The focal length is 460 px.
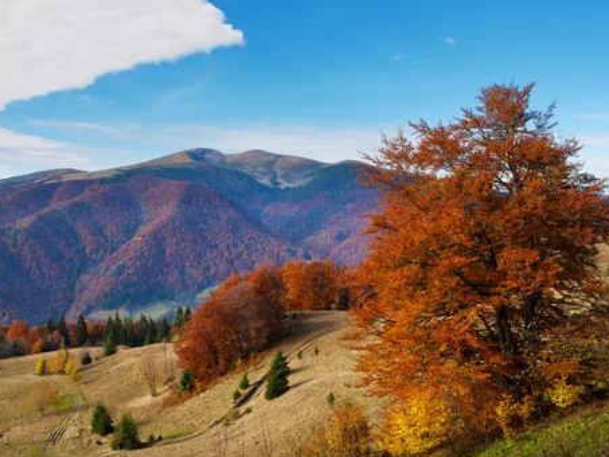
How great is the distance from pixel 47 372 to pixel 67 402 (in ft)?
65.2

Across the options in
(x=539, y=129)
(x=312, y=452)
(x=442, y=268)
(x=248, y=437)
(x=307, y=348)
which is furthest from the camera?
(x=307, y=348)

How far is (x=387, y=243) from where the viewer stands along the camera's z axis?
15844 mm

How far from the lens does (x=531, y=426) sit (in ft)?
50.4

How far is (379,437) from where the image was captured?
1763 cm

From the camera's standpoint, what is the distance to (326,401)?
30297 mm

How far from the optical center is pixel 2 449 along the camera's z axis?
43.3m

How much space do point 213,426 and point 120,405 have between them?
76.1 ft

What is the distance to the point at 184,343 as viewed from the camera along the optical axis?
5806 centimetres

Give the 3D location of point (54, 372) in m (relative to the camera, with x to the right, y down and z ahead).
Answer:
(-41.37, 23.97, 75.44)

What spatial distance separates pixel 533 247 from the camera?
15926 mm

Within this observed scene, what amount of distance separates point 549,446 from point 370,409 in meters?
15.3

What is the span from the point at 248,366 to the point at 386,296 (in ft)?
133

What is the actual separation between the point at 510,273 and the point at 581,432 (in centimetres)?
493

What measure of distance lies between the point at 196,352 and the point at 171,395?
18.4ft

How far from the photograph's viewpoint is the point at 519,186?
16.4m

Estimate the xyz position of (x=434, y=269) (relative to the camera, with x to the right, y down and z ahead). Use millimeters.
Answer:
(4183, 1324, 14634)

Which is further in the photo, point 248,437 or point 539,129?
point 248,437

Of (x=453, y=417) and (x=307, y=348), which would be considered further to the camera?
(x=307, y=348)

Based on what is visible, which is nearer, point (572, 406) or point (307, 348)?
point (572, 406)

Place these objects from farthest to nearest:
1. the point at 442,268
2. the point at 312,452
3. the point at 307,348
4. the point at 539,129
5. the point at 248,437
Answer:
the point at 307,348 → the point at 248,437 → the point at 312,452 → the point at 539,129 → the point at 442,268

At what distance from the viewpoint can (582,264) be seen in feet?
52.7

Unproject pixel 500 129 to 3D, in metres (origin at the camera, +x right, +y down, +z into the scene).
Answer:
(7.38, -3.70, 17.34)
